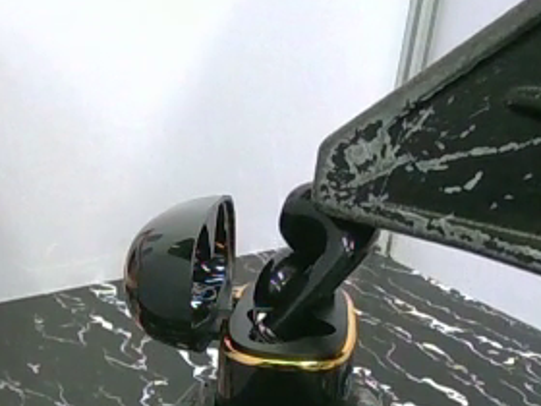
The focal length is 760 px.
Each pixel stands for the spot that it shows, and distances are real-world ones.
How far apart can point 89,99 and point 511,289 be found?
0.529m

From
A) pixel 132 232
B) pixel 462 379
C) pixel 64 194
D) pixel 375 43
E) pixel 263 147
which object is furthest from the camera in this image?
pixel 375 43

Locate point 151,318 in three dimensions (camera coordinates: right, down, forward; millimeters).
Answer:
(-18, 18, 114)

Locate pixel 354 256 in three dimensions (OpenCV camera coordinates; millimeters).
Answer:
(14, 9, 122)

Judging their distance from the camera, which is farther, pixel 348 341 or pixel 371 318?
pixel 371 318

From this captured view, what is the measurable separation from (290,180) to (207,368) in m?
0.346

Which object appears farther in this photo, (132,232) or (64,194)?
(132,232)

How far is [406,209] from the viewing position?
4.68 inches

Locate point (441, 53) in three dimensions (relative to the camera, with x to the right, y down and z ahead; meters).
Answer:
(0.216, -0.185, 0.977)

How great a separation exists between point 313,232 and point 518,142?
34 millimetres

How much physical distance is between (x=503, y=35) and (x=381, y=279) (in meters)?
0.816

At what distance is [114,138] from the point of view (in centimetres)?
77.5

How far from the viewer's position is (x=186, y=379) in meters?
0.641

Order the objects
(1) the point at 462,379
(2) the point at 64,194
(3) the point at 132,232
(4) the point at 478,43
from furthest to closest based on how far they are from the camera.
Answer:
(3) the point at 132,232 → (2) the point at 64,194 → (1) the point at 462,379 → (4) the point at 478,43

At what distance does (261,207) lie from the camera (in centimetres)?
93.6

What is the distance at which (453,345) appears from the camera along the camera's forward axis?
2.501ft

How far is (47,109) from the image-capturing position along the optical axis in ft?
2.361

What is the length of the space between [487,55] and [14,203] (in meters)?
0.674

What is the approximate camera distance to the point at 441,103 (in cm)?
11.5

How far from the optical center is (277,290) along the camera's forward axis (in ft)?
0.394

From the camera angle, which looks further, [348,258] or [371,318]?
[371,318]

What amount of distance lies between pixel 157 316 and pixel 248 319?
0.050 feet

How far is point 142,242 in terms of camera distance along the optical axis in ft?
0.388
